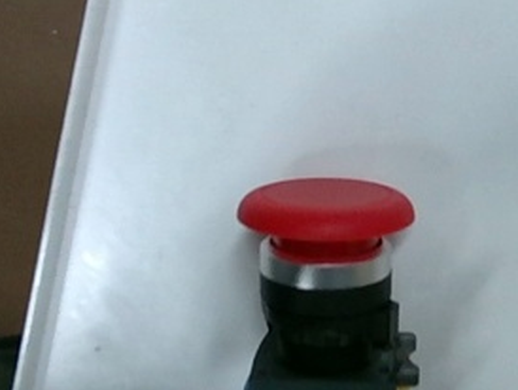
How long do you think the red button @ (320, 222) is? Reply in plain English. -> Measured along its longest side, the red button @ (320, 222) is about 0.050 meters.
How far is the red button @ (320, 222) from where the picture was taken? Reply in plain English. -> Seen from the camera, the red button @ (320, 222) lies at a depth of 0.200 meters.
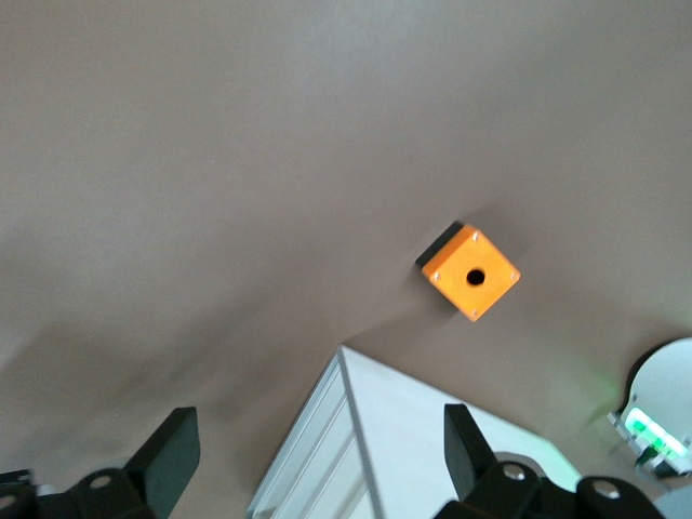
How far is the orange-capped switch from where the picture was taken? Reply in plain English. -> Seen from the camera, the orange-capped switch lies at a depth of 0.449 meters.
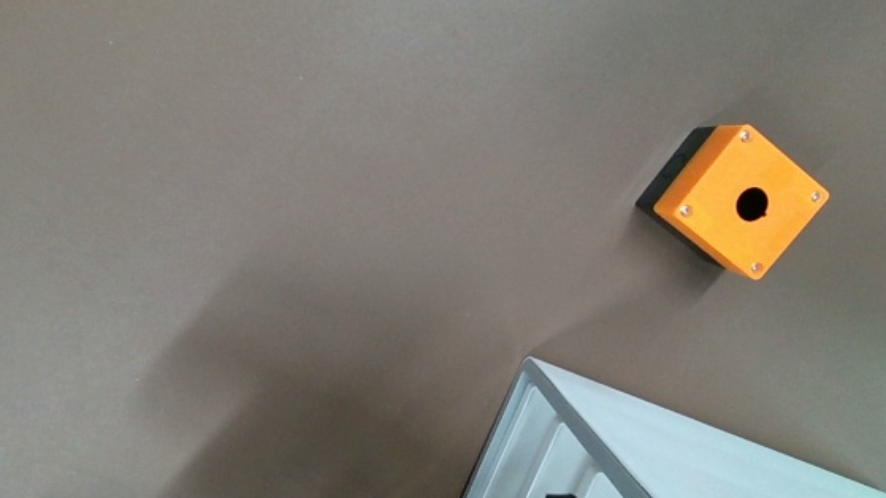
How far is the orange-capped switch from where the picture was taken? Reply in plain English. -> Seen from the camera, the orange-capped switch lies at a depth of 0.392 meters.
